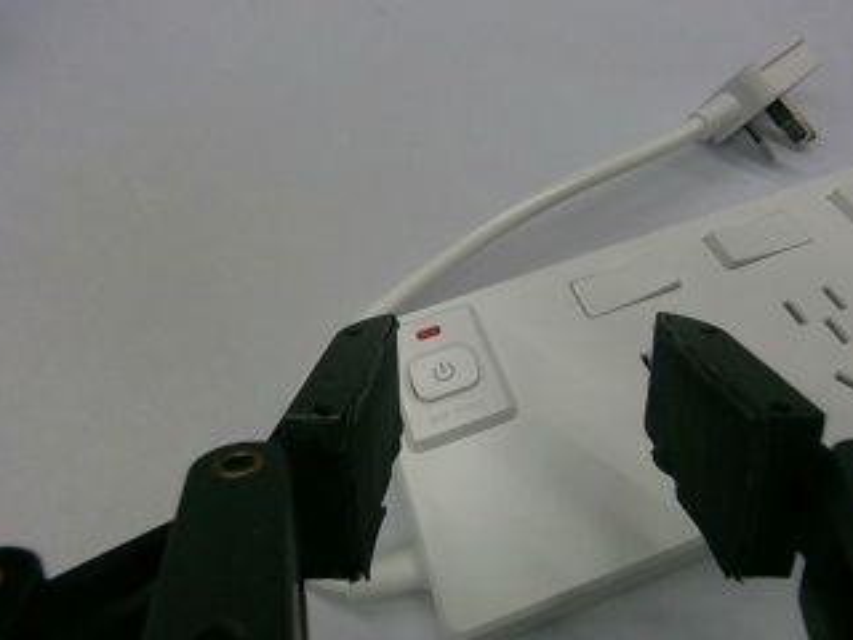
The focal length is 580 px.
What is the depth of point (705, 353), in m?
0.086
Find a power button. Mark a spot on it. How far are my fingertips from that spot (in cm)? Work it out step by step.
Where the fingertips would meet: at (521, 364), depth ≈ 11.2 cm
Power button: at (443, 374), depth ≈ 15.3 cm
Forward = object depth - fingertip depth = 15.3 - 11.2 = 4.1 cm
Right of the fingertips ≈ -1.7 cm
Down from the fingertips ≈ 0.6 cm
Total distance = √(forward² + right² + down²) = √(4.1² + (-1.7)² + 0.6²) = 4.5 cm
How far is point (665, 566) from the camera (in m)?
0.135
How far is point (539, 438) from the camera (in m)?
0.144
